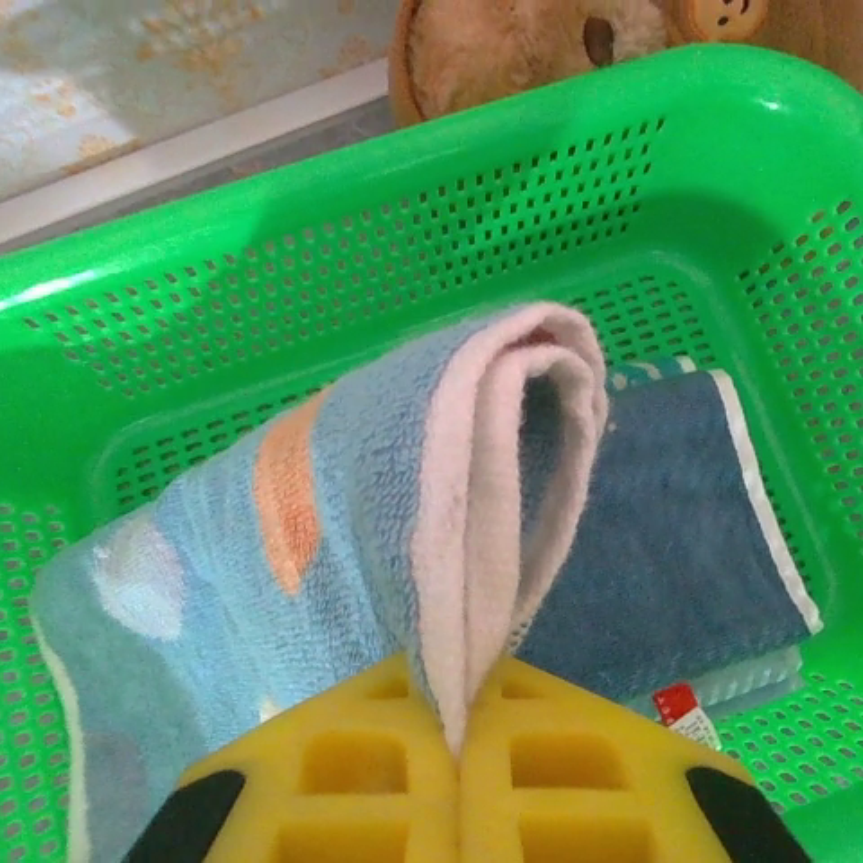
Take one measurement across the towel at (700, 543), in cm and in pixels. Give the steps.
Actual span ~ 11.6 cm
Opposite edges: (648, 702), (743, 415)
Span in pixels = sqrt((743 - 648)**2 + (702 - 415)**2) = 302 px
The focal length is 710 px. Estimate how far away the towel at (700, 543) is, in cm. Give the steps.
Depth = focal length * actual span / span in pixels = 710 * 11.6 / 302 = 27.3 cm
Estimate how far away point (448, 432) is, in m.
0.079
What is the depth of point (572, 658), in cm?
26.4
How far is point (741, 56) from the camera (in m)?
0.244
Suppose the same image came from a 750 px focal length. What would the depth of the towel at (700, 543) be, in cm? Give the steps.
Depth = focal length * actual span / span in pixels = 750 * 11.6 / 302 = 28.8 cm
